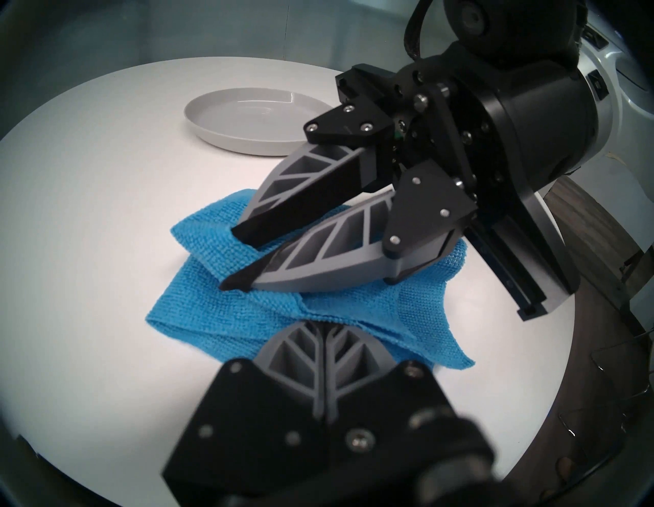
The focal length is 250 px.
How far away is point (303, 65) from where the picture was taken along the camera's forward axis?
2.061 ft

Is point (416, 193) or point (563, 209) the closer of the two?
point (416, 193)

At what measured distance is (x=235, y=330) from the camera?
0.396 feet

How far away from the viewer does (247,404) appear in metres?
0.053

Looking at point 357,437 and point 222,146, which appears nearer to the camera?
point 357,437

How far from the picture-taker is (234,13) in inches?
24.53

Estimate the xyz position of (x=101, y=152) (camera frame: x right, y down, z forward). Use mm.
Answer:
(-226, -99, 210)

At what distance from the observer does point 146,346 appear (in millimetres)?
108

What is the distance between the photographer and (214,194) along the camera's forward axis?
7.56 inches

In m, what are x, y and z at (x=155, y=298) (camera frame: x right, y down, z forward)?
(-0.092, 0.026, 0.125)

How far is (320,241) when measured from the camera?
0.322ft

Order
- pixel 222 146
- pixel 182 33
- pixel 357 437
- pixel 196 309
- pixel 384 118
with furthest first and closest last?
pixel 182 33 → pixel 222 146 → pixel 196 309 → pixel 384 118 → pixel 357 437

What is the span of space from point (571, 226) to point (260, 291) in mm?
2998

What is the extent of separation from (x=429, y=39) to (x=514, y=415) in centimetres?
174.6

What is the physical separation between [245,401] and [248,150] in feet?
0.750

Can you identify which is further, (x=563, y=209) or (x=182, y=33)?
(x=563, y=209)

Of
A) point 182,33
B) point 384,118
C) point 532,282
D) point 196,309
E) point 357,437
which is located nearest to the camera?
point 357,437

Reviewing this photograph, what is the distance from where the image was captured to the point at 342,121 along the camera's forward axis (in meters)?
0.104

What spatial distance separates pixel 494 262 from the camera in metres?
0.086

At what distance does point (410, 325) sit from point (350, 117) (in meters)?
0.112

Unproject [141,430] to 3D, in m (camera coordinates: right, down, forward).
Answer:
(-0.077, 0.075, 0.084)

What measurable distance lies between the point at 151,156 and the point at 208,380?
0.216 m

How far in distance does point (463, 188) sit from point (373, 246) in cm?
3.9
